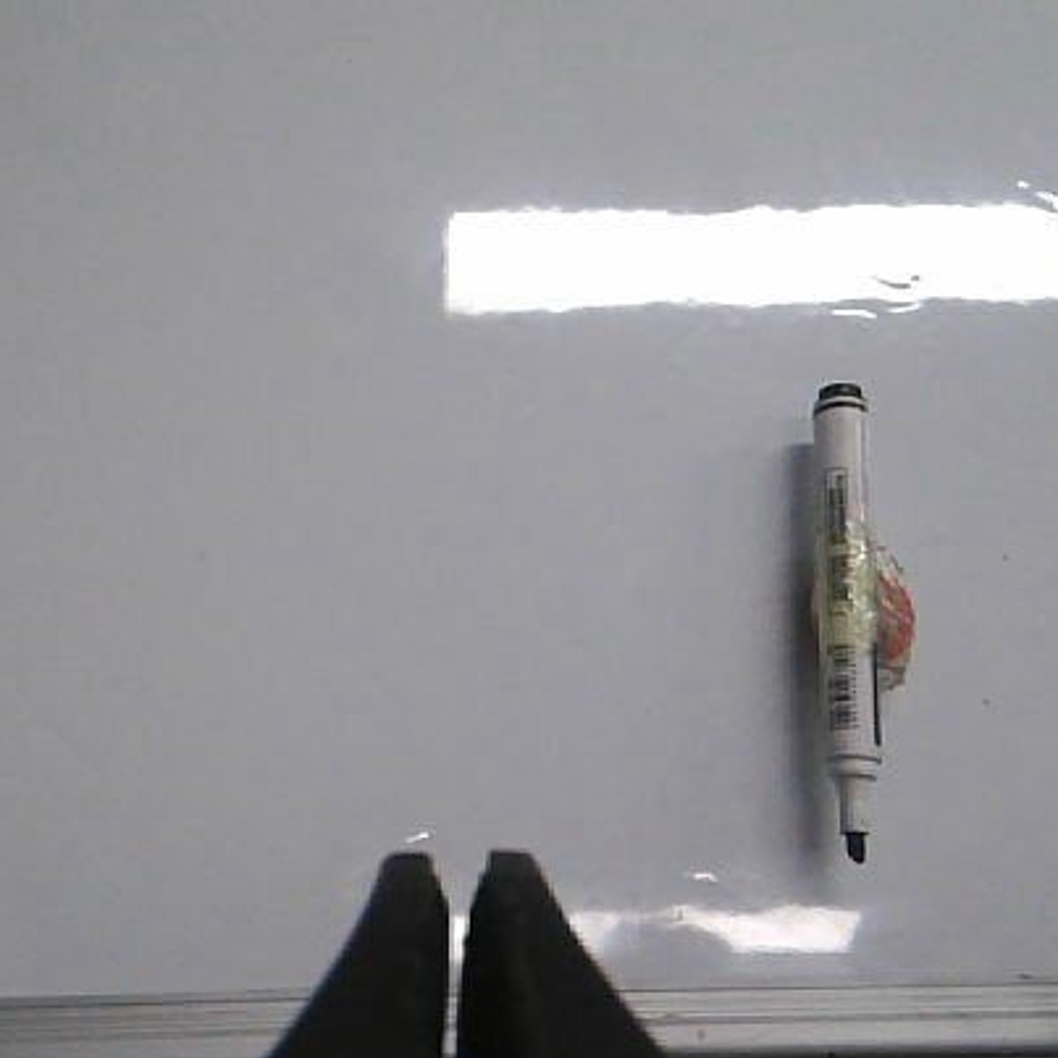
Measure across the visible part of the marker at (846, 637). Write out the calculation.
Actual size ≈ 13.4 cm
Endpoints: (842, 384), (851, 856)
Size in the image = √((851 − 842)² + (856 − 384)²) = 472 px
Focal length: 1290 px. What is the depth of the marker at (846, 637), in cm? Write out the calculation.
Depth = focal length × actual size / size in the image = 1290 × 13.4 / 472 = 36.6 cm
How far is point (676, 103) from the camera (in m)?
0.439
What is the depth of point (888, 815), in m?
0.359
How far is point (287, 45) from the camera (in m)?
0.439
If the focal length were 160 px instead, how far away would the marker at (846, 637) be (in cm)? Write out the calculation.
Depth = focal length × actual size / size in the image = 160 × 13.4 / 472 = 4.5 cm
